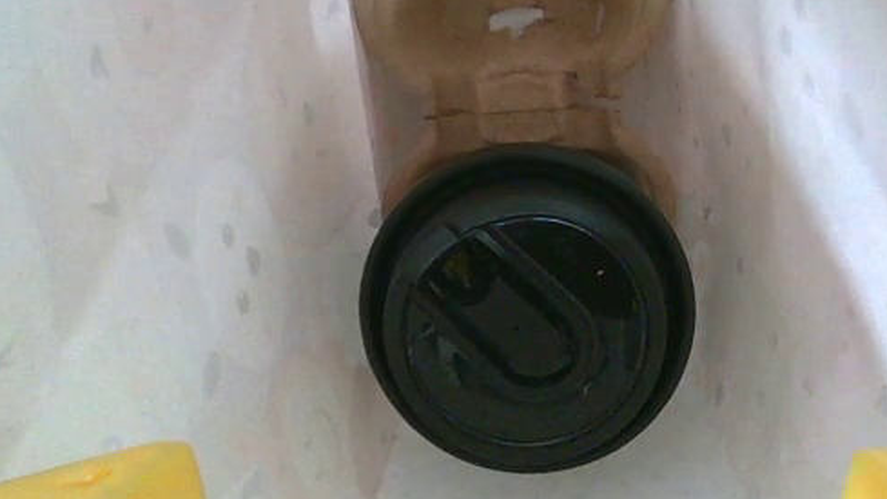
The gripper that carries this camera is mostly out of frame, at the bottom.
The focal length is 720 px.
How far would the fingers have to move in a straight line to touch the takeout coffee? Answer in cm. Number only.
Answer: 8.2
